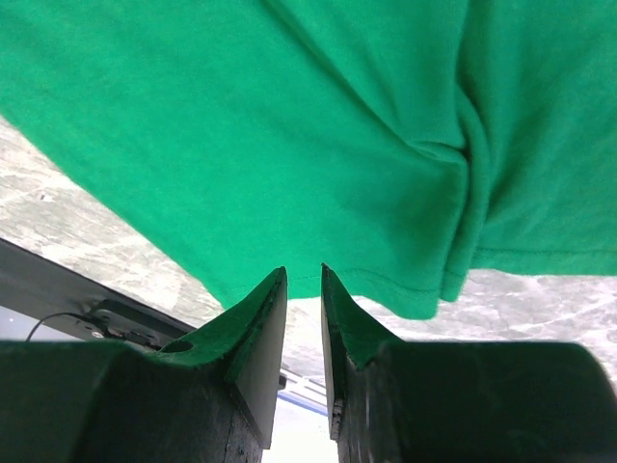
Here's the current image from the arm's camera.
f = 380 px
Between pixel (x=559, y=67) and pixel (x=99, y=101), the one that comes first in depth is pixel (x=559, y=67).
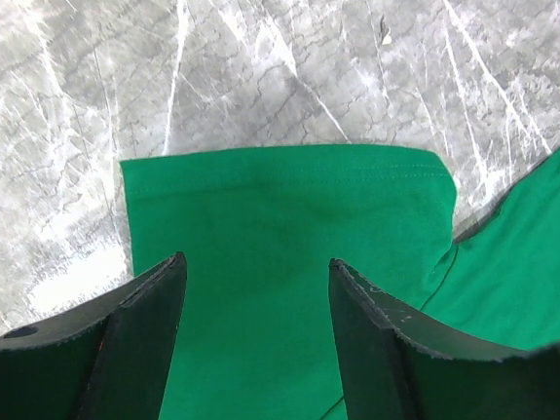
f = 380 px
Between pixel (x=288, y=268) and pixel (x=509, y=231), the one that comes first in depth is pixel (x=288, y=268).
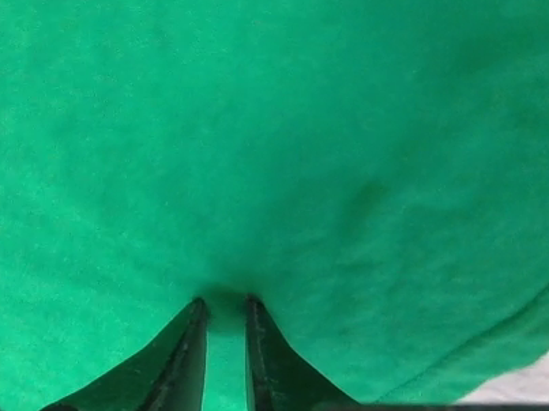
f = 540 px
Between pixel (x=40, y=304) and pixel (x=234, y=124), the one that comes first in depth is pixel (x=234, y=124).
